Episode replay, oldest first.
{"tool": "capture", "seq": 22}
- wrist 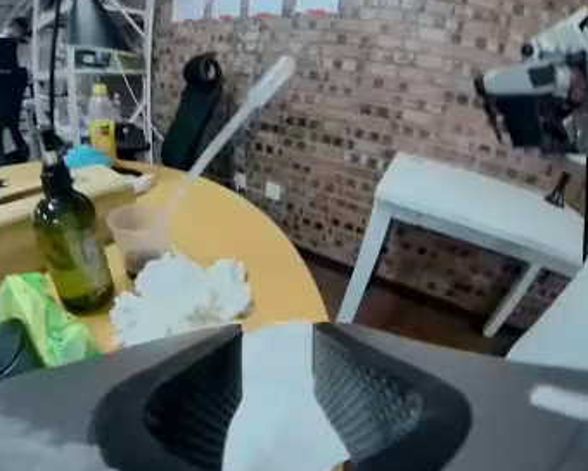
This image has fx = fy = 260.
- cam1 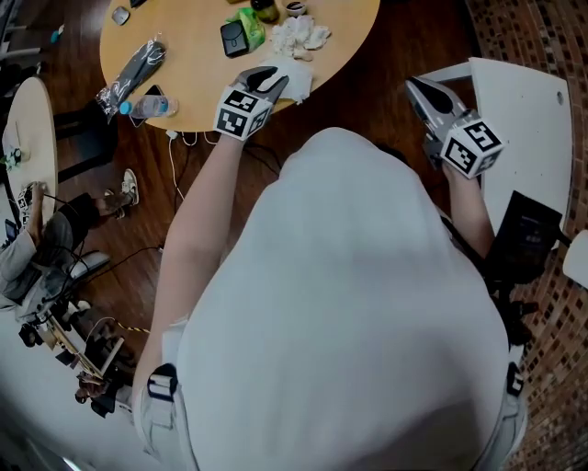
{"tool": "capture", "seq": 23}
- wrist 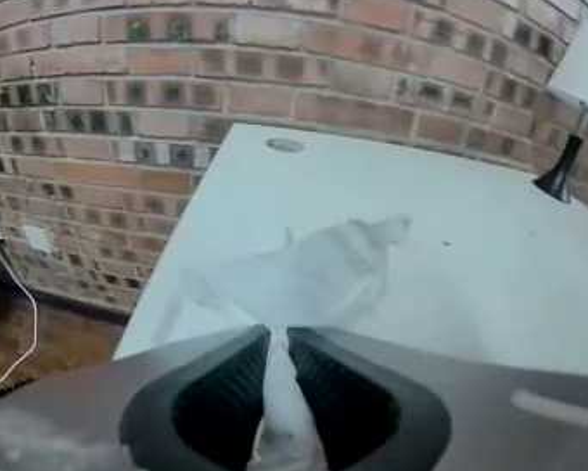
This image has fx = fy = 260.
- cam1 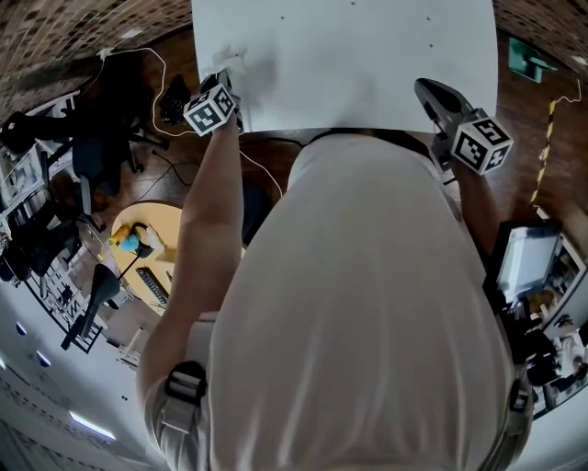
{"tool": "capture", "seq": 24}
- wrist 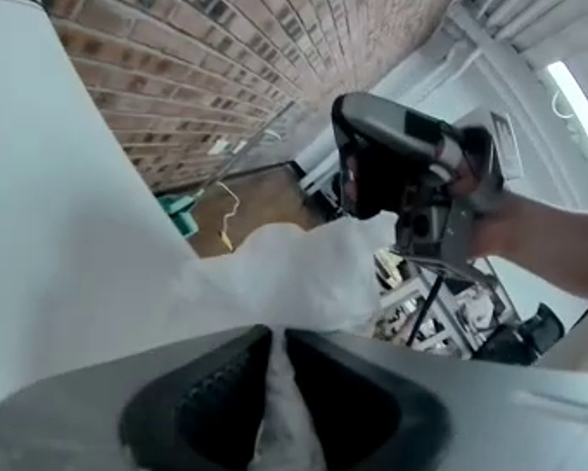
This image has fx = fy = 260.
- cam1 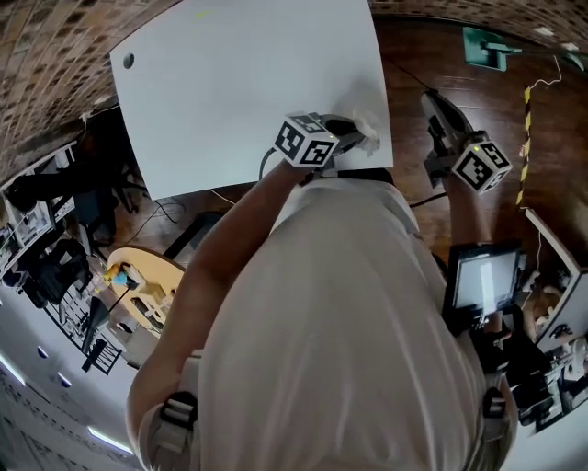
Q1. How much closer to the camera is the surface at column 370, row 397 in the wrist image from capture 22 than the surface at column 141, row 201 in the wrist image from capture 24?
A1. 0.088 m

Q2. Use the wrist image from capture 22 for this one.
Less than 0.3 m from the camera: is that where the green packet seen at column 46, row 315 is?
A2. yep

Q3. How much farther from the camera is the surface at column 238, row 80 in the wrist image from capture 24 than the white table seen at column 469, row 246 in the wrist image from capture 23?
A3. 0.536 m

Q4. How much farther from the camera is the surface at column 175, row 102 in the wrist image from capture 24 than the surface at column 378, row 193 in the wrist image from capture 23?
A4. 0.354 m

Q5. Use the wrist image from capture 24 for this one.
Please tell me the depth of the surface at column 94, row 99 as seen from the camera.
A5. approximately 0.428 m

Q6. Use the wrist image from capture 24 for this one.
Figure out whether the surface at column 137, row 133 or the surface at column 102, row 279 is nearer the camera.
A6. the surface at column 102, row 279

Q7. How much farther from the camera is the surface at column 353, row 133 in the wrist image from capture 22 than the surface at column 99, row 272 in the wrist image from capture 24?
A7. 1.054 m

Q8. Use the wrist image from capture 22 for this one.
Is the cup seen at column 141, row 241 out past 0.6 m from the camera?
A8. nope

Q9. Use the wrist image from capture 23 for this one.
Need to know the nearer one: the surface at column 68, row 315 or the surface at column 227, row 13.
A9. the surface at column 227, row 13

